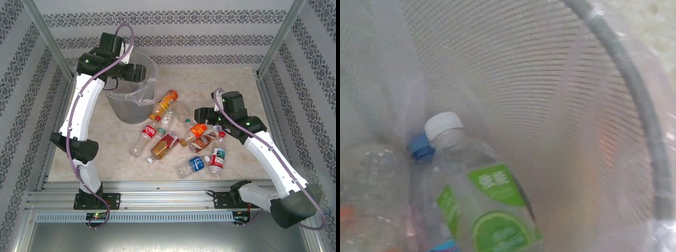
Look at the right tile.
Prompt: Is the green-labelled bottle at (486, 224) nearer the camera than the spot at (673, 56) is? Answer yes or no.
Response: yes

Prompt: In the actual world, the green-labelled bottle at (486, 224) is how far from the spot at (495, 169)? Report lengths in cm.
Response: 5.1 centimetres

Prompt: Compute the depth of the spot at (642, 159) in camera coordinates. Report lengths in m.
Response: 0.172 metres

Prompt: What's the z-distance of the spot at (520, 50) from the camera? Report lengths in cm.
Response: 23.3 centimetres

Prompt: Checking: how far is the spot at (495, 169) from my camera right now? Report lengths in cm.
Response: 34.6 centimetres

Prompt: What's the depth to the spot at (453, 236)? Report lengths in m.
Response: 0.339 metres

